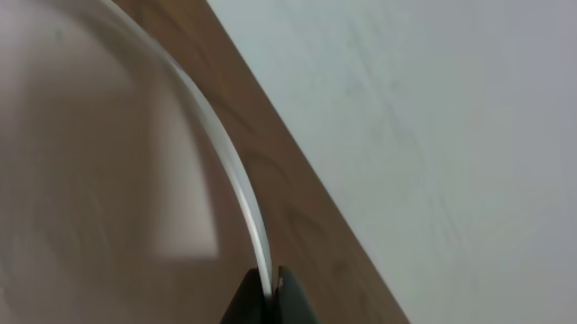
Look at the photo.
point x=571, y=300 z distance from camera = 60 centimetres
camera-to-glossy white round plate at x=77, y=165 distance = 10 centimetres
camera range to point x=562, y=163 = 45 centimetres
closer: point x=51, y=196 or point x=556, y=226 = Point x=51, y=196
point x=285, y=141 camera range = 54 centimetres
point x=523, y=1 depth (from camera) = 35 centimetres
